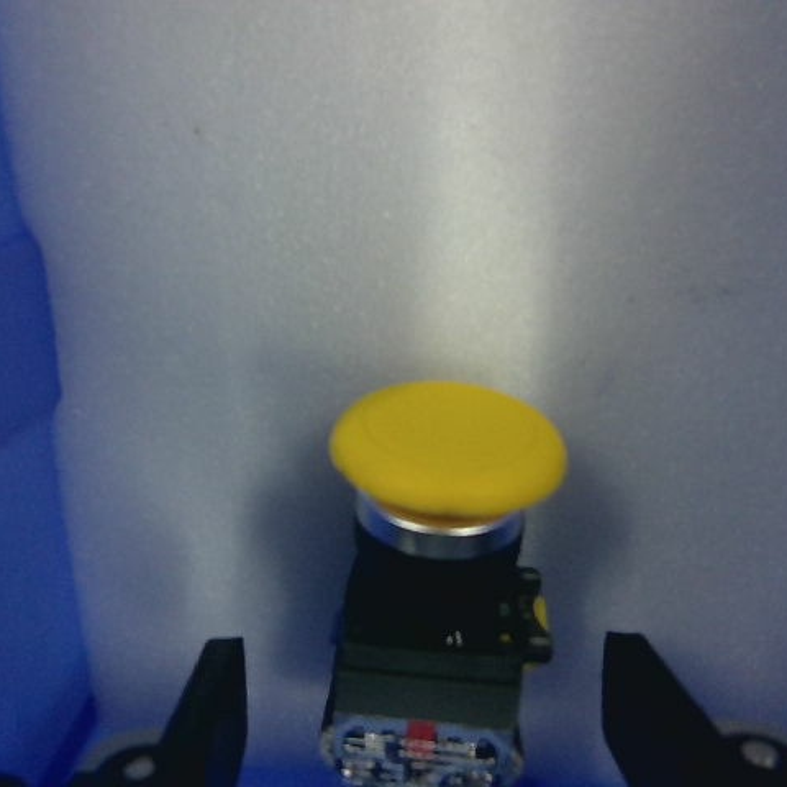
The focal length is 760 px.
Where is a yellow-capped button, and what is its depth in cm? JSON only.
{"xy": [454, 454], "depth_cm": 12.4}
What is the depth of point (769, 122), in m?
0.126
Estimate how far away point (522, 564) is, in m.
0.158
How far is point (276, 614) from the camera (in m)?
0.166
